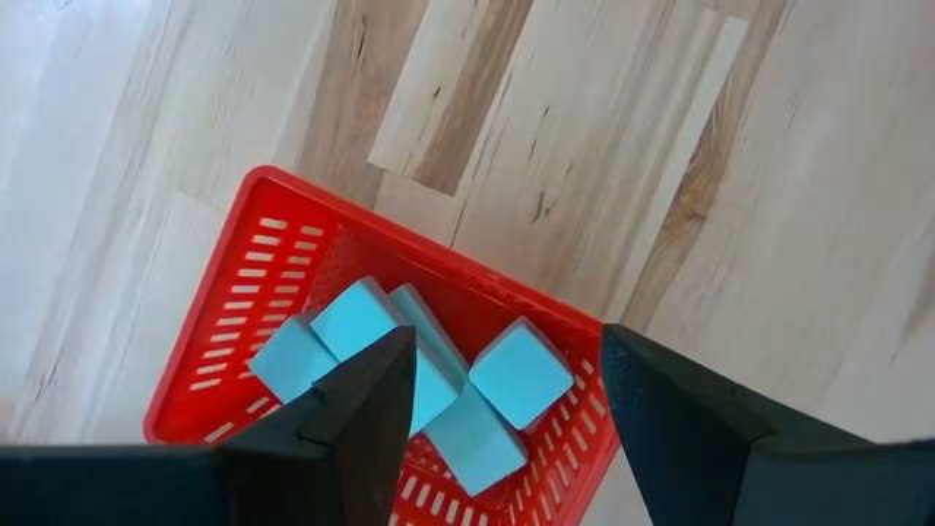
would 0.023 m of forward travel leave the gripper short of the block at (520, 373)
Yes.

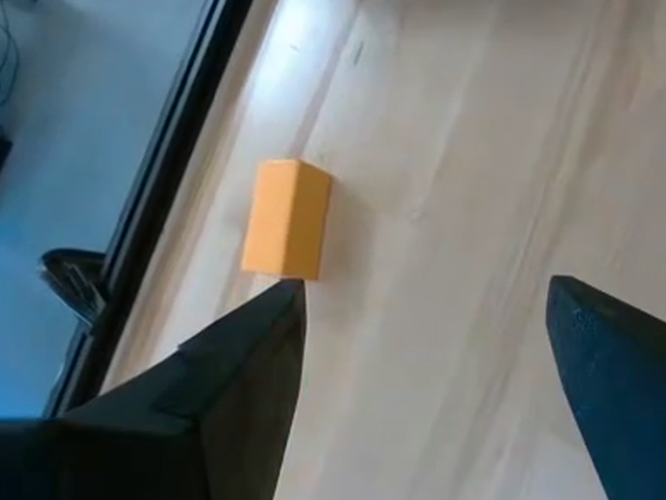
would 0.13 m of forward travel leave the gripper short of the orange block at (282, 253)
Yes.

